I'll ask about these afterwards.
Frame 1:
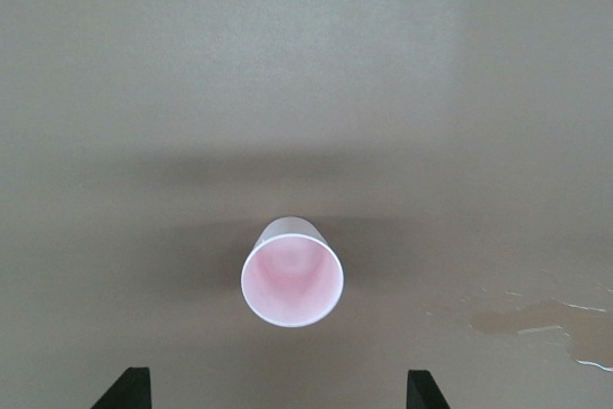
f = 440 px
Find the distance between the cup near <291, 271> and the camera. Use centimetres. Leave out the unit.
40.2
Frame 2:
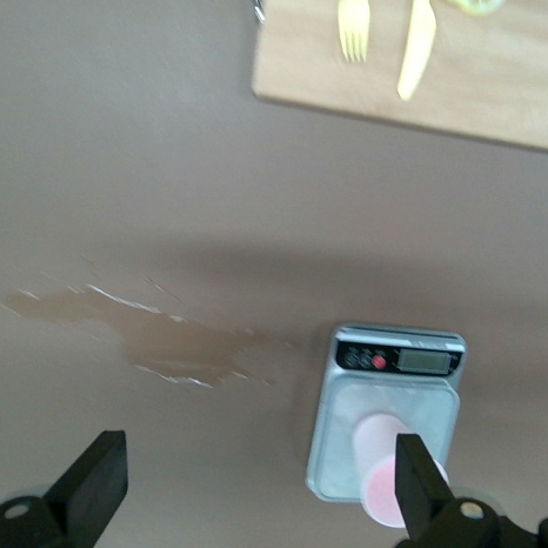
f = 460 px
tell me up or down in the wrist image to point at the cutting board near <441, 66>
up
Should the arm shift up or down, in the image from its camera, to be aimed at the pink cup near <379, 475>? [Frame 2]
down
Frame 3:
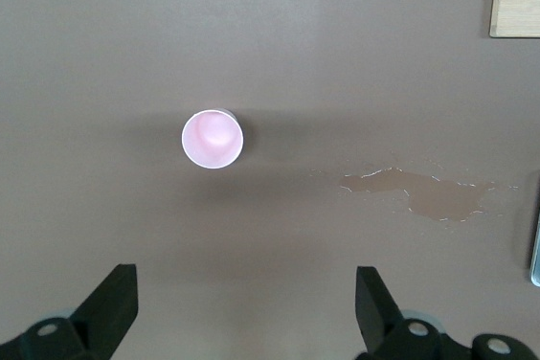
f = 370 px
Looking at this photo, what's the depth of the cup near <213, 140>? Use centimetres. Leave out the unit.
54.5
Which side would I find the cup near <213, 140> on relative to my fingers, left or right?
left
